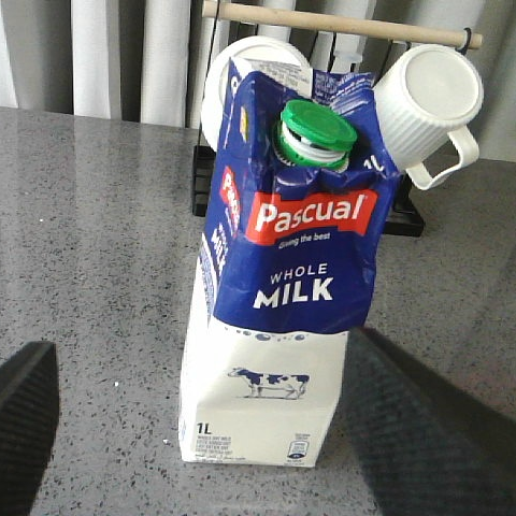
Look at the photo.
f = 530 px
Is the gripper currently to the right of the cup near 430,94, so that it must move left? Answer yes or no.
no
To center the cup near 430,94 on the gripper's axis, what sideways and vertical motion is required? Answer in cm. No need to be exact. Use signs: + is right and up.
18, 3
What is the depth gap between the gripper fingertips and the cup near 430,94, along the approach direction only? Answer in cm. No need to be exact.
33
